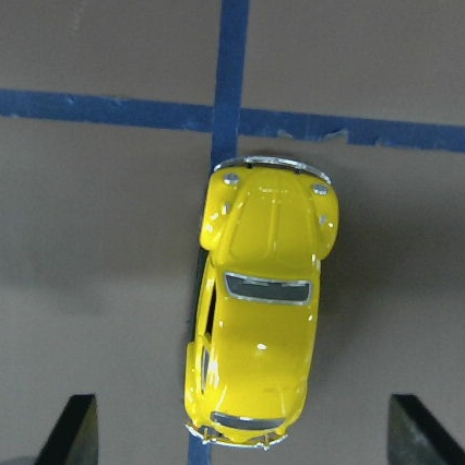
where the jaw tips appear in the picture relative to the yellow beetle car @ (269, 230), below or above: Below.
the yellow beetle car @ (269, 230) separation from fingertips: 2.3 inches.
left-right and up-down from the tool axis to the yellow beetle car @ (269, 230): Right by 0.4 inches and up by 2.2 inches.
